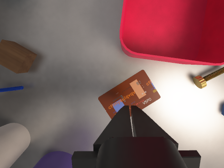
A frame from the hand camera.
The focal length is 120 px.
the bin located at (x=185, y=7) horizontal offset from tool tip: 8.5 cm to the right
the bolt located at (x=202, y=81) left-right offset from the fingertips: 10.4 cm to the right
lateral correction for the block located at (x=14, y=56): 16.0 cm to the left
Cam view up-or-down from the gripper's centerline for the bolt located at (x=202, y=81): up
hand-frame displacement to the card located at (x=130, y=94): 0.3 cm to the right; 0.8 cm up; 2.9 cm forward
